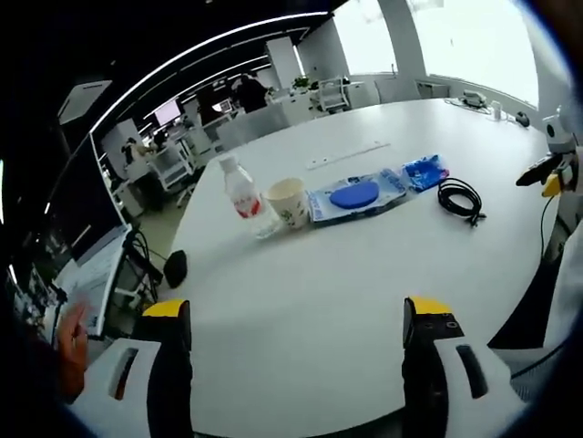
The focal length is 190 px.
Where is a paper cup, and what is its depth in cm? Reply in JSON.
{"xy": [288, 202], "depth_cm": 33.3}
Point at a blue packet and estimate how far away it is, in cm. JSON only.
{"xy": [424, 172], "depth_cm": 38.0}
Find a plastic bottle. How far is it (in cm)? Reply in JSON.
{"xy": [240, 190], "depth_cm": 31.2}
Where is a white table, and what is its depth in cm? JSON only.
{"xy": [301, 301], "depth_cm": 26.1}
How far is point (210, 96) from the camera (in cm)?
253.6
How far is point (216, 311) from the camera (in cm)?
27.9
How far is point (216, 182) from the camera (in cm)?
70.1
